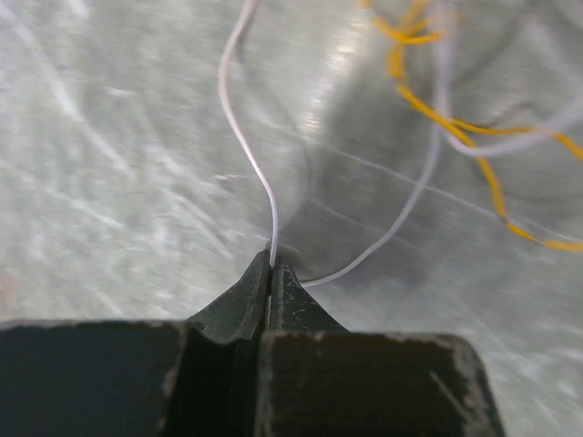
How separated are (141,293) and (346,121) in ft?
0.490

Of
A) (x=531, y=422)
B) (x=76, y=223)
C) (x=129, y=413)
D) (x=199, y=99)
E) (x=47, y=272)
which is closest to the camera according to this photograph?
(x=129, y=413)

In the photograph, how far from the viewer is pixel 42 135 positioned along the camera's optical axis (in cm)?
16.2

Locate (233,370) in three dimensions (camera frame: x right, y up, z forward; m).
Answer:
(-0.008, -0.021, 0.049)

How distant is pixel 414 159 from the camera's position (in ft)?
0.375

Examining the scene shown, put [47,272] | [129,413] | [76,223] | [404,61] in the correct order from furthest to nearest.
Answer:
1. [47,272]
2. [76,223]
3. [404,61]
4. [129,413]

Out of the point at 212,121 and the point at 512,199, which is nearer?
the point at 512,199

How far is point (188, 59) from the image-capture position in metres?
0.122

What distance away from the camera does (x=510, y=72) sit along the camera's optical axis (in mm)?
95

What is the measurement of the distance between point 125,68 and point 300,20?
0.070 m

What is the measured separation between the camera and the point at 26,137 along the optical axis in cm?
16.6

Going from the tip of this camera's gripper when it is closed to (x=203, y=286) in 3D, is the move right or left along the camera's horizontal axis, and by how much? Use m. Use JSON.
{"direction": "left", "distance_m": 0.037}

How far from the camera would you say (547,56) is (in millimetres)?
91

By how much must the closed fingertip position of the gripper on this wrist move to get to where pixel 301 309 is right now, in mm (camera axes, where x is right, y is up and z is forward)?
(9, -4, -62)

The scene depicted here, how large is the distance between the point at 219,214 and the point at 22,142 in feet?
0.347

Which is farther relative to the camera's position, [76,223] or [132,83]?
[76,223]

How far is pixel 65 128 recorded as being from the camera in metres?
0.155

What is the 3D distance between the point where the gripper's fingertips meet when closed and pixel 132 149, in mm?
77

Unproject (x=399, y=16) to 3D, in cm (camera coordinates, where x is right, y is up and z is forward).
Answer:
(3.0, 5.6, 9.7)

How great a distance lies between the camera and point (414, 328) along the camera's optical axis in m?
0.148

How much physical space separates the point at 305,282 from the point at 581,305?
0.099 metres

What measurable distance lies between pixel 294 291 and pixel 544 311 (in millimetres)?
94

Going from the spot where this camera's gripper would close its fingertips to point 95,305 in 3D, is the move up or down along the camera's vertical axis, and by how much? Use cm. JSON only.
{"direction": "down", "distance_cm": 3.5}

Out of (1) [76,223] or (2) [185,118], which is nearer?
(2) [185,118]

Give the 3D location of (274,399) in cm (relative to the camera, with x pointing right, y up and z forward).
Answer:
(-0.1, -1.5, 3.0)

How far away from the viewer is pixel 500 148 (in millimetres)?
105

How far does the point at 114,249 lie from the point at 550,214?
0.190m
